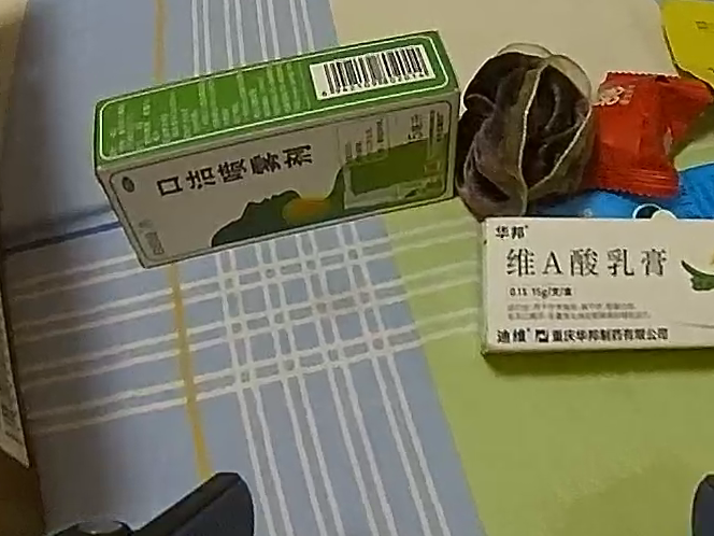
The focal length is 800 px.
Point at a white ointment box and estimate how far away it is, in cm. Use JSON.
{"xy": [673, 280], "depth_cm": 22.9}
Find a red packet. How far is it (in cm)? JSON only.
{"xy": [641, 125], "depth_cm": 26.5}
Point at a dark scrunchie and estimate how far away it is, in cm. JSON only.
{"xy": [522, 137], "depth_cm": 23.3}
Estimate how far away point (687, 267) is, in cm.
23.0
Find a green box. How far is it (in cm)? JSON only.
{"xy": [280, 140], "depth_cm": 22.7}
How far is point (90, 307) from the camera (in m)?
0.24
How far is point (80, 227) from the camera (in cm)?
25.9
